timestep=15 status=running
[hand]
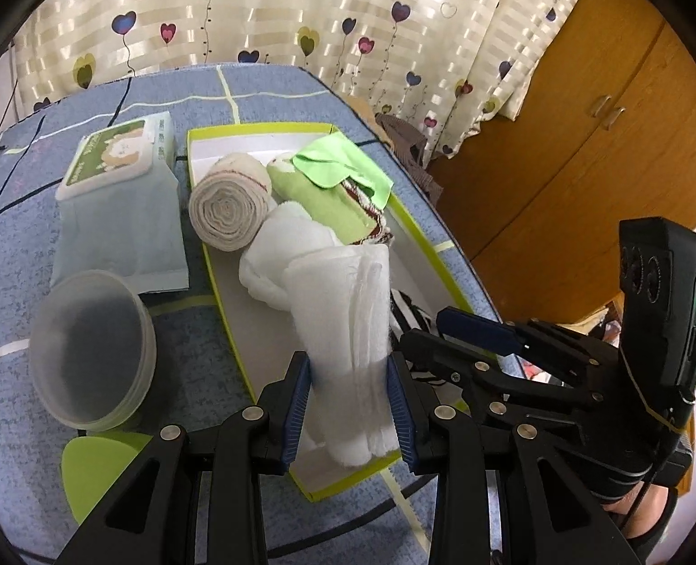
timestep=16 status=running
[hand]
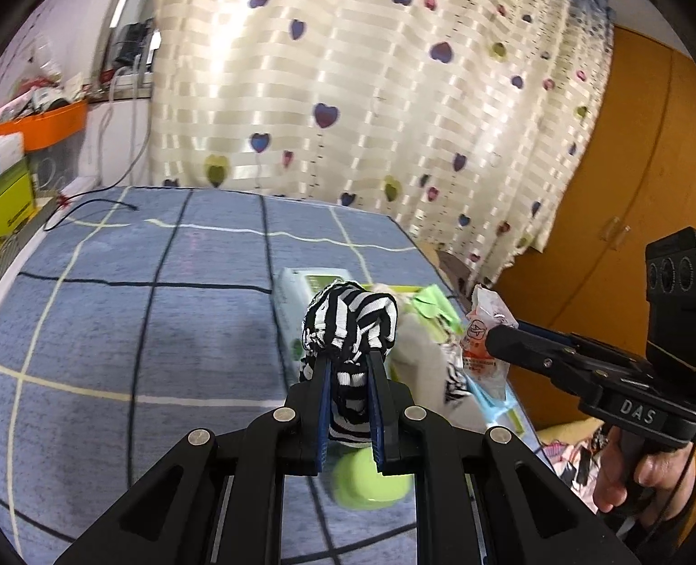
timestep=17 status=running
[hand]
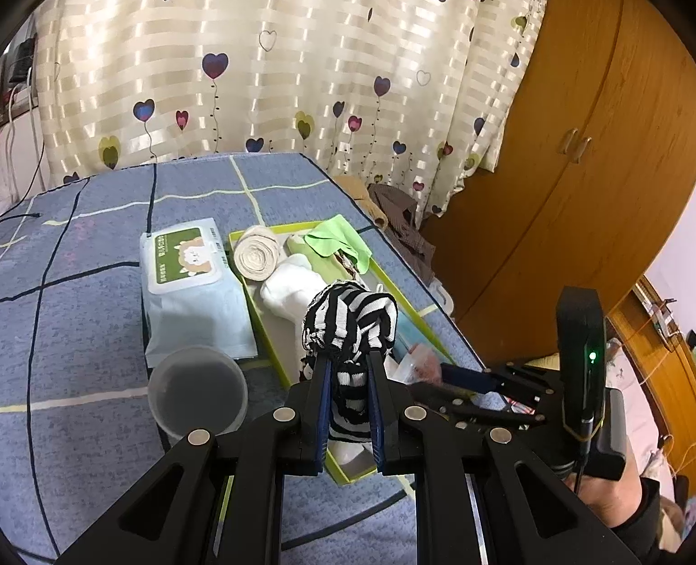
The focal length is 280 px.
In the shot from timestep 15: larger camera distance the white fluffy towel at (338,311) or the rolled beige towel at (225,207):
rolled beige towel
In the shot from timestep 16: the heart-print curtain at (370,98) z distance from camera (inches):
21.4
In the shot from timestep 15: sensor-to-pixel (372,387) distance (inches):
4.4
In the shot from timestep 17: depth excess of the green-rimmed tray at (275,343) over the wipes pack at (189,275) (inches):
1.6
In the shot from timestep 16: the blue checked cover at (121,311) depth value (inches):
9.8
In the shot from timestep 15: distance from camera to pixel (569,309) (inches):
27.2
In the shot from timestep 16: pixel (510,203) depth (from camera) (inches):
33.6
